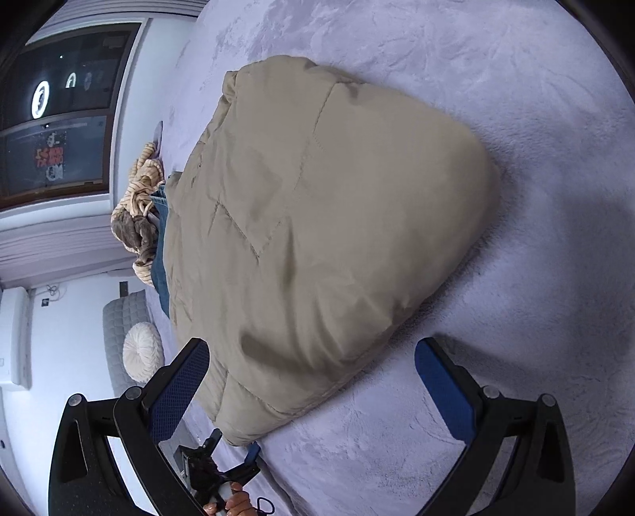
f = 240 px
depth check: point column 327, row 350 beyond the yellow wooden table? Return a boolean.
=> I don't see a yellow wooden table.
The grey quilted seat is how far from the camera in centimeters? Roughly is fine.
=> 140 centimeters
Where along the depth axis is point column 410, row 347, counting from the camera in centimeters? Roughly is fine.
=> 12 centimeters
